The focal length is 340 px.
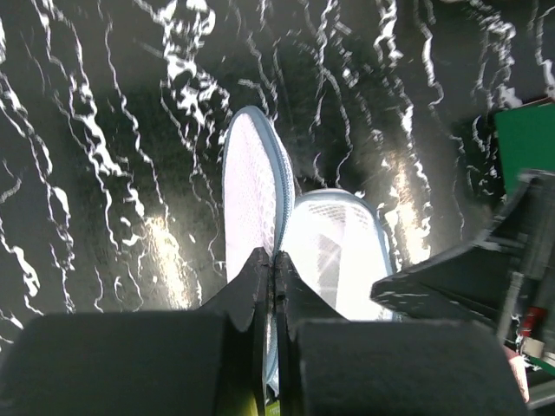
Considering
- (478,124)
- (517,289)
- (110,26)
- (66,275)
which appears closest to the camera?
(517,289)

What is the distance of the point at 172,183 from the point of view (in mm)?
347

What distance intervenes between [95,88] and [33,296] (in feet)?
0.73

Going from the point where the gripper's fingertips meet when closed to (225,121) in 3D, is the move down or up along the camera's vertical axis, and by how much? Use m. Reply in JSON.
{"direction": "up", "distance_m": 0.111}

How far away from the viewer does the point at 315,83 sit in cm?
35.1

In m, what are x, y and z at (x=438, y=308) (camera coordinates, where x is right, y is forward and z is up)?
(0.092, 0.194, -0.056)

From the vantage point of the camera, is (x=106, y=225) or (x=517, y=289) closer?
(x=517, y=289)

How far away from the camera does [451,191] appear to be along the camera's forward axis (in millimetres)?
388

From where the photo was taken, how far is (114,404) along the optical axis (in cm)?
2.9

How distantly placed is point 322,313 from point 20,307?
391 millimetres

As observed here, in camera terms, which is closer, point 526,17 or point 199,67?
point 199,67

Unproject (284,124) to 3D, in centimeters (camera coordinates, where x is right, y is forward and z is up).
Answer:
(0.5, 35.3, 9.1)

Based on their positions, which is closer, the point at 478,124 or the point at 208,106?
the point at 208,106

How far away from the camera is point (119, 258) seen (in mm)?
351

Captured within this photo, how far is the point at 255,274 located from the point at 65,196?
1.013 ft

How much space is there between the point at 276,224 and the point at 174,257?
25.0 cm

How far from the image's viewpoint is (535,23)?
1.223 feet

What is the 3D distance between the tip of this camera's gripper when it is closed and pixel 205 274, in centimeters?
23.5

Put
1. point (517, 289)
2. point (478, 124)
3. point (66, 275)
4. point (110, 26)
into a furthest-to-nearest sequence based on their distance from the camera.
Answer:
1. point (478, 124)
2. point (66, 275)
3. point (110, 26)
4. point (517, 289)

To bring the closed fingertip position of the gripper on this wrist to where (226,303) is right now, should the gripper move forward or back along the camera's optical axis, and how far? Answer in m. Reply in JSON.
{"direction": "back", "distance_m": 0.065}

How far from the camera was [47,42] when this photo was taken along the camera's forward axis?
31.4cm

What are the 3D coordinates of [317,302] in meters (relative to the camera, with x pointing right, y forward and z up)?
(0.010, 0.087, -0.023)

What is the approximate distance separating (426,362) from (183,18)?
37.3cm

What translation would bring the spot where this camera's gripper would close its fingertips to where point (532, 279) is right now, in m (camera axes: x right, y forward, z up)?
(0.122, 0.009, -0.013)

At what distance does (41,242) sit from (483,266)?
0.38m

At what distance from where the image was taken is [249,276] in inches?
4.19

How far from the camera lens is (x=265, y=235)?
0.482 feet
